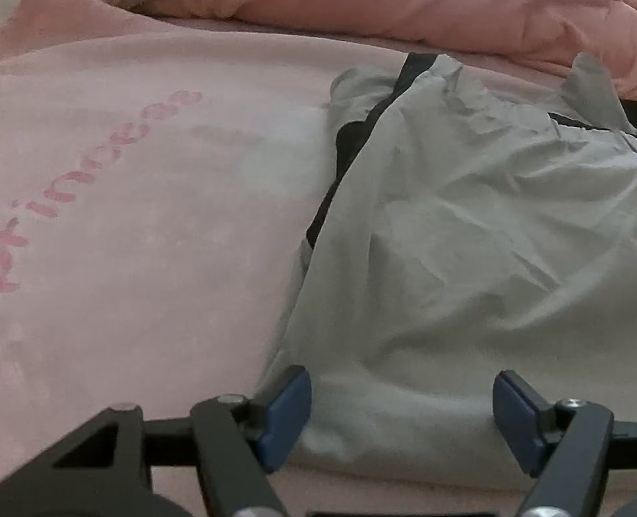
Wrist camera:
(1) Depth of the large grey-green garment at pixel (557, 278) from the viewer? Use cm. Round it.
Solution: 21 centimetres
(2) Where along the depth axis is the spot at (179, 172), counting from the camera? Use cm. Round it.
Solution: 27 centimetres
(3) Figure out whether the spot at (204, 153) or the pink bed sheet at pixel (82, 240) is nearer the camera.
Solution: the pink bed sheet at pixel (82, 240)
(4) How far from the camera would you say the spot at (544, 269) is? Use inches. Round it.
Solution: 8 inches
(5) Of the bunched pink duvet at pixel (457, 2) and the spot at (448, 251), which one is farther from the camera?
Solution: the bunched pink duvet at pixel (457, 2)
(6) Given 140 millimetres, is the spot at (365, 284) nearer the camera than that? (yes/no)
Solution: no
